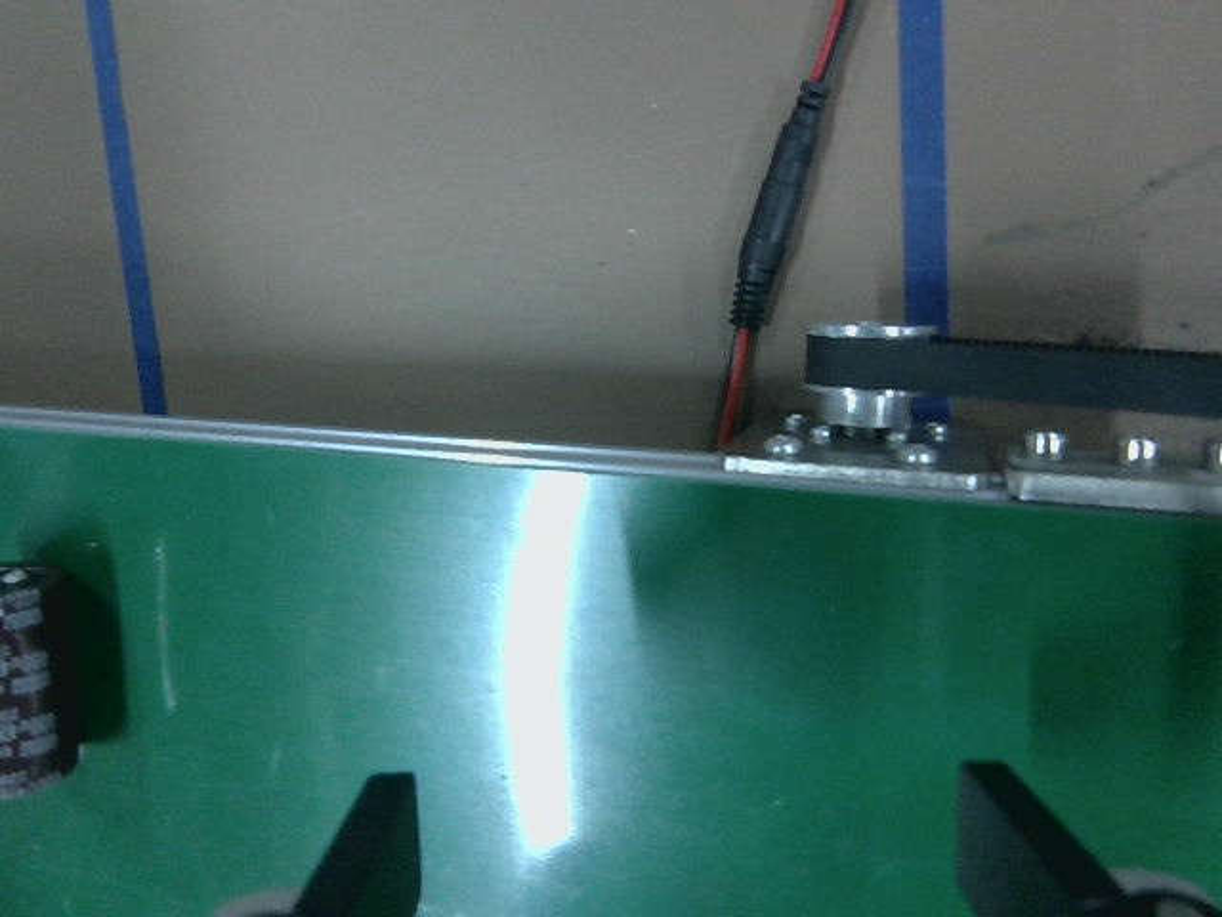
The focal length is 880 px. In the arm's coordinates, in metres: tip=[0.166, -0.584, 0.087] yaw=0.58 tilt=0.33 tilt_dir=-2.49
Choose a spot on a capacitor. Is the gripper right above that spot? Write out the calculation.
Capacitor: pixel (41, 711)
Where the gripper would land: (707, 738)
Gap right in the image ≈ -0.164 m
Gap up in the image ≈ -0.008 m (as if seen from straight overhead; perspective puts the point's pixel above the landing spot)
Image right, in the arm's axes = (cos(yaw), sin(yaw)) = (cos(0.58), sin(0.58)) = (0.836, 0.548)
Image up, in the arm's axes = (-sin(yaw), cos(yaw)) = (-0.548, 0.836)
Move = gap right × image right + gap up × image up = -0.164 × (0.836, 0.548) + (-0.008) × (-0.548, 0.836) = (-0.133, -0.097) m
Target = tip + move = (0.166, -0.584) + (-0.133, -0.097) = (0.033, -0.681) m
Length of the move = √((-0.133)² + (-0.097)²) = 0.165 m
Lined up (within 0.02 m)? 0.165 ≥ 0.02, so no
